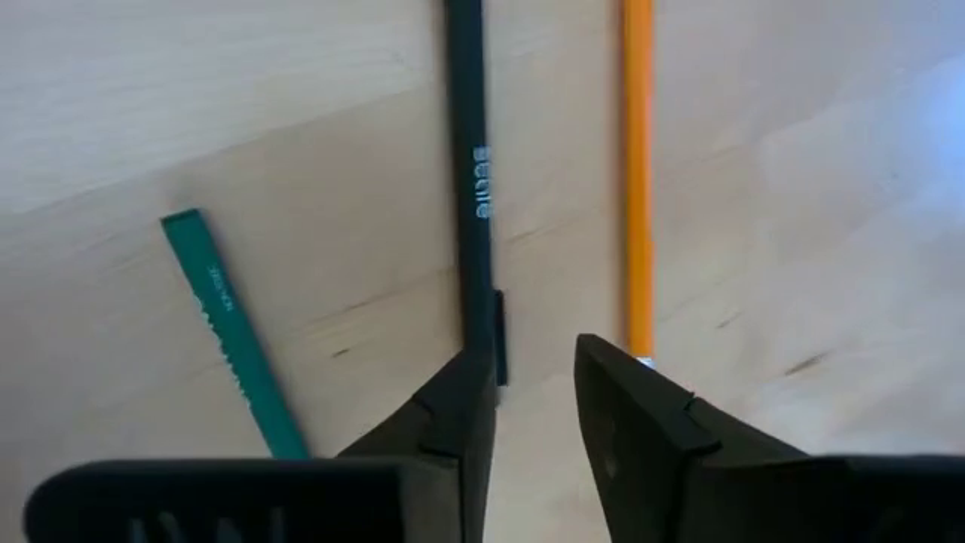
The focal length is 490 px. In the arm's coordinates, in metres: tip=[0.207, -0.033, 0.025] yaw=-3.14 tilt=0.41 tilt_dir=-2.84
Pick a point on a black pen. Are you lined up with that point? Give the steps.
Black pen: pixel (471, 180)
Where the gripper would land: (478, 319)
Offset right in the picture: about -0.002 m
Offset up in the picture: about 0.039 m
Picture right, in the arm's axes = (cos(yaw), sin(yaw)) = (cos(-3.14), sin(-3.14)) = (-1.000, -0.002)
Picture up, in the arm's axes = (-sin(yaw), cos(yaw)) = (0.002, -1.000)
Move = offset right * picture right + offset up * picture up = -0.002 * (-1.000, -0.002) + 0.039 * (0.002, -1.000) = (0.002, -0.039) m
New position = tip + move = (0.207, -0.033) + (0.002, -0.039) = (0.209, -0.072) m
Distance to move = sqrt(0.002^2 + (-0.039)^2) = 0.039 m
Lined up (within 0.02 m)? 0.039 >= 0.02, so no
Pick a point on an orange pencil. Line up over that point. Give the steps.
Orange pencil: pixel (638, 166)
Where the gripper would land: (478, 319)
Offset right in the picture: about 0.051 m
Offset up in the picture: about 0.042 m
Picture right, in the arm's axes = (cos(yaw), sin(yaw)) = (cos(-3.14), sin(-3.14)) = (-1.000, -0.002)
Picture up, in the arm's axes = (-sin(yaw), cos(yaw)) = (0.002, -1.000)
Move = offset right * picture right + offset up * picture up = 0.051 * (-1.000, -0.002) + 0.042 * (0.002, -1.000) = (-0.051, -0.042) m
New position = tip + move = (0.207, -0.033) + (-0.051, -0.042) = (0.156, -0.075) m
Distance to move = sqrt((-0.051)^2 + (-0.042)^2) = 0.066 m
Lined up to begin with (within 0.02 m)? 0.066 >= 0.02, so no
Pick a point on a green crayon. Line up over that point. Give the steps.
Green crayon: pixel (234, 326)
Where the gripper would land: (478, 319)
Offset right in the picture: about -0.062 m
Offset up in the picture: about 0.006 m
Picture right, in the arm's axes = (cos(yaw), sin(yaw)) = (cos(-3.14), sin(-3.14)) = (-1.000, -0.002)
Picture up, in the arm's axes = (-sin(yaw), cos(yaw)) = (0.002, -1.000)
Move = offset right * picture right + offset up * picture up = -0.062 * (-1.000, -0.002) + 0.006 * (0.002, -1.000) = (0.062, -0.006) m
New position = tip + move = (0.207, -0.033) + (0.062, -0.006) = (0.269, -0.039) m
Distance to move = sqrt(0.062^2 + (-0.006)^2) = 0.062 m
Lined up to begin with (within 0.02 m)? 0.062 >= 0.02, so no
